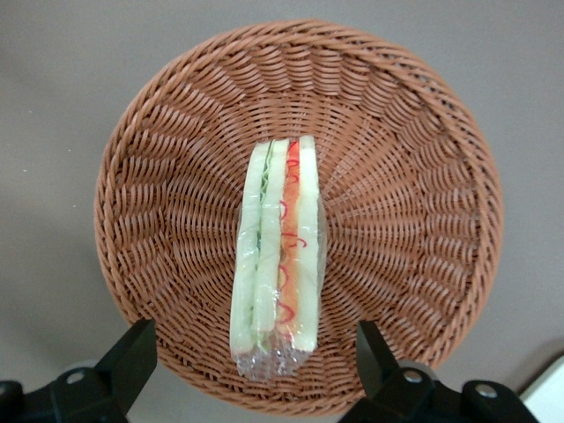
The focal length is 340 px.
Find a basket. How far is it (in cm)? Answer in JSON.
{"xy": [159, 177], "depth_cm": 27.8}
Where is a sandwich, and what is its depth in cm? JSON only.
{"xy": [278, 278], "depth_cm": 19.5}
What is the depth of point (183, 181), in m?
0.287
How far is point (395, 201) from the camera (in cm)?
27.3
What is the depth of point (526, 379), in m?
0.313
